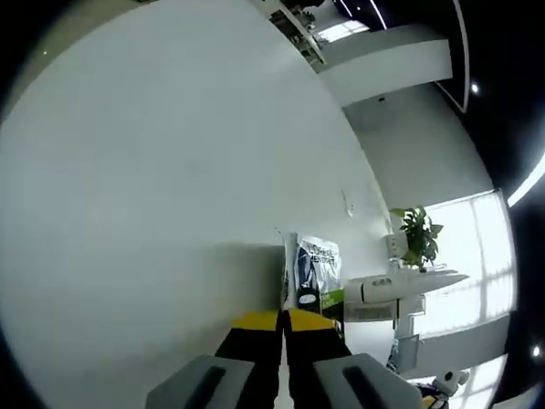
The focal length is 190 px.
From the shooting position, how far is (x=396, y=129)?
2.386 meters

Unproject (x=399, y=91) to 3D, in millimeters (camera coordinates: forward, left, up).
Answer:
(2448, -2204, 2084)

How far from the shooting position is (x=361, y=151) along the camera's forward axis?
97.6cm

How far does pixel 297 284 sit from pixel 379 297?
0.113m

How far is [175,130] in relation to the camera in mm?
123

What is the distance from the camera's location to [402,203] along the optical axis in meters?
2.143

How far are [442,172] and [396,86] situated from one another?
132.5cm

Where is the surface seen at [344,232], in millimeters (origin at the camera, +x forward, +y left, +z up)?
(345, -137, -52)

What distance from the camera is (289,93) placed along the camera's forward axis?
326 millimetres

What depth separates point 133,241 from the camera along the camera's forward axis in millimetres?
84

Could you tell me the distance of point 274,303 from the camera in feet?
0.502

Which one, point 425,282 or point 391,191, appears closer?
point 425,282

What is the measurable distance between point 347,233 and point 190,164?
1.057ft

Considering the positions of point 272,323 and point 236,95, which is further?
point 236,95

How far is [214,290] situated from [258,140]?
0.511 ft

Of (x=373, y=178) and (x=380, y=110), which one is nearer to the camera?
(x=373, y=178)

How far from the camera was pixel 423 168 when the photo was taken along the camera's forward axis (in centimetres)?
203.5

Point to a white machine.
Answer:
(382, 296)

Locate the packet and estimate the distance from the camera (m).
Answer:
(317, 267), 0.209 m

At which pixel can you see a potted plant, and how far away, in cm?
[420, 235], 83.5 cm
